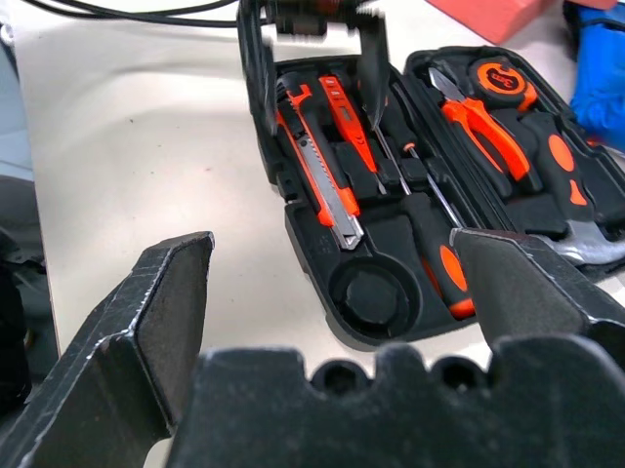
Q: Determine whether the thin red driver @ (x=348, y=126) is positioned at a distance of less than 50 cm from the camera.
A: yes
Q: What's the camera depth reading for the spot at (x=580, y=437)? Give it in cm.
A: roughly 4.7 cm
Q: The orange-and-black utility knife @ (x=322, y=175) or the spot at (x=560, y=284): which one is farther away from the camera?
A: the orange-and-black utility knife @ (x=322, y=175)
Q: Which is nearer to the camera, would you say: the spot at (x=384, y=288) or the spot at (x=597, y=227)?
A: the spot at (x=384, y=288)
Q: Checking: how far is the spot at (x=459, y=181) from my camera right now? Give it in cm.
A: roughly 28.5 cm
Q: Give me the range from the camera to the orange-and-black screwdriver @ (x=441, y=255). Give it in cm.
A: roughly 25.0 cm
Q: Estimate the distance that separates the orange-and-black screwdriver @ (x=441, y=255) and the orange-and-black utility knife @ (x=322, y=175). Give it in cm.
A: roughly 9.6 cm
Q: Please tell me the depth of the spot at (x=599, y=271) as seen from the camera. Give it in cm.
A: roughly 26.1 cm
